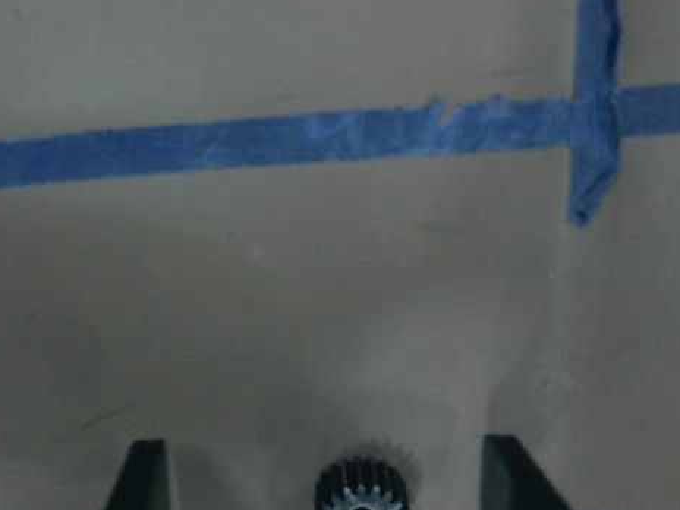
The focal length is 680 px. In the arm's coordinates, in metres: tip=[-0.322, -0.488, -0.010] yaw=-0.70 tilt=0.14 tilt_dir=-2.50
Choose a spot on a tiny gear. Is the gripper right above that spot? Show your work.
Tiny gear: at (361, 499)
Going straight down, the gripper lands at: (321, 466)
Error right in the picture ≈ 0.008 m
Error up in the picture ≈ -0.004 m
Picture right, in the arm's axes = (cos(yaw), sin(yaw)) = (cos(-0.70), sin(-0.70)) = (0.765, -0.644)
Picture up, in the arm's axes = (-sin(yaw), cos(yaw)) = (0.644, 0.765)
Move = error right * picture right + error up * picture up = 0.008 * (0.765, -0.644) + (-0.004) * (0.644, 0.765) = (0.004, -0.008) m
New position = tip + move = (-0.322, -0.488) + (0.004, -0.008) = (-0.318, -0.496) m
Length of the move = sqrt(0.004^2 + (-0.008)^2) = 0.009 m
Lined up (within 0.02 m)? 0.009 < 0.02, so yes
